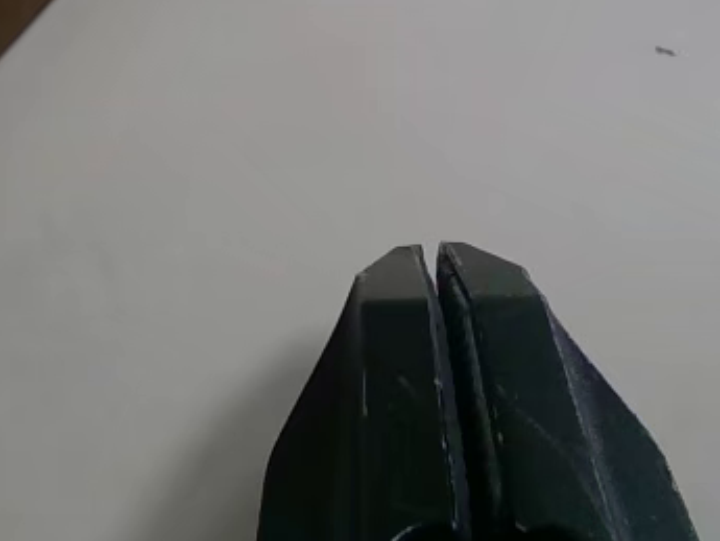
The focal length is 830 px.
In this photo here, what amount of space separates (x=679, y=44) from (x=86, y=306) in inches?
4.60

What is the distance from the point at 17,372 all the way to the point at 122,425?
1.9 cm

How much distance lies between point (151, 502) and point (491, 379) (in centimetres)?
5.8

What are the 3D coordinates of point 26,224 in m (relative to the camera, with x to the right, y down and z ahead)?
(-0.056, -0.008, 0.137)

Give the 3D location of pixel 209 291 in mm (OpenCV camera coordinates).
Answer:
(-23, 3, 126)

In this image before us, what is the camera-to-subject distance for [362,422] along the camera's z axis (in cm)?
6.7

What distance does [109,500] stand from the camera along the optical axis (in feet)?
0.358

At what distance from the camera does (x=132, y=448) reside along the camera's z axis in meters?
0.113

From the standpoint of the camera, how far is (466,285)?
0.267 feet

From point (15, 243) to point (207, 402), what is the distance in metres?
0.046

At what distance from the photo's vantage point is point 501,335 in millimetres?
74

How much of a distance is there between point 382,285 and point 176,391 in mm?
47

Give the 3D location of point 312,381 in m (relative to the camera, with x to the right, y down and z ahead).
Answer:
(-0.004, 0.010, 0.074)

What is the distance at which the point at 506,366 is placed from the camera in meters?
0.071

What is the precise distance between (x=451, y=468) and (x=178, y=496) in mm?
57

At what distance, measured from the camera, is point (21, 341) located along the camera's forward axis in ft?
0.404

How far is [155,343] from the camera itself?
0.400ft

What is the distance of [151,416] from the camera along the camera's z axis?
0.115 metres
